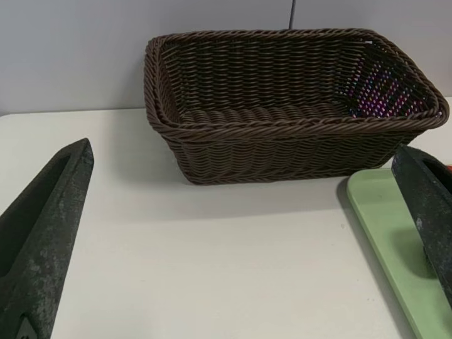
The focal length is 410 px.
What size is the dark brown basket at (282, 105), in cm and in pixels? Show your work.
Physical size ≈ 29.2 cm
Opposite edges: (146, 109), (443, 99)
Size in the image = √((443 − 146)² + (109 − 99)²) = 297 px
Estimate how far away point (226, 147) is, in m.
0.383
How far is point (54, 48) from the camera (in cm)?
49.5
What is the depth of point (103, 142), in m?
0.506
